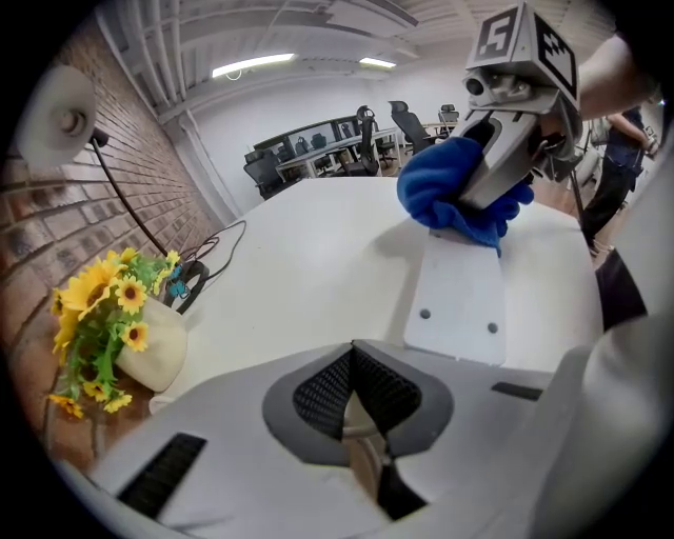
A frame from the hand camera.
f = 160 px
The estimated distance from pixel (325, 227) to the cloth at pixel (451, 192) is eighteen centimetres.
A straight line from pixel (330, 234) to the white table at pixel (316, 253) would be four centimetres long.
The distance from the camera to the white table at pixel (316, 253) is twenty-one centimetres.
The actual distance between pixel (361, 275) and pixel (345, 147) is close to two hundred thirty-nine centimetres.
For the cloth at pixel (451, 192) versus pixel (330, 234), closer to the camera is the cloth at pixel (451, 192).
The camera is separated from pixel (361, 275) by sixteen centimetres.
